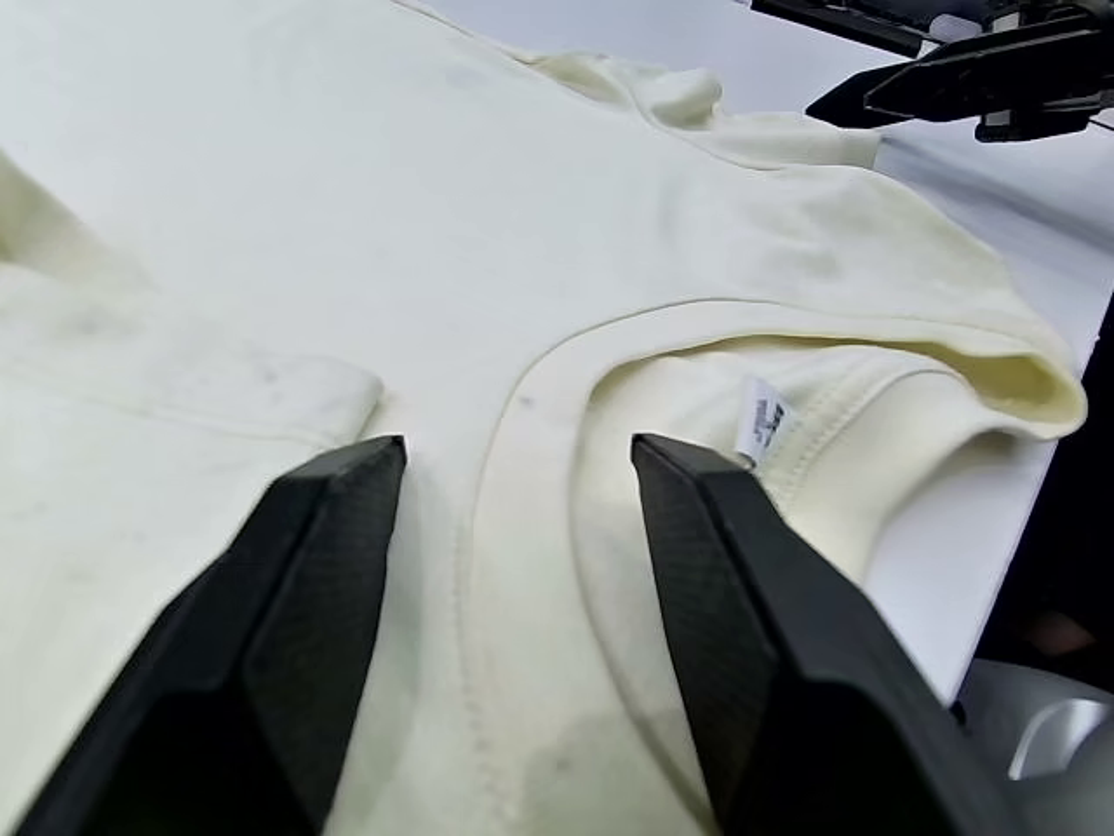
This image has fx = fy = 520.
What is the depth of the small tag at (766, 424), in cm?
10.8
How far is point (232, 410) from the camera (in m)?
0.107
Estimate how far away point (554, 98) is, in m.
0.256
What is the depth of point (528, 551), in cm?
9.2
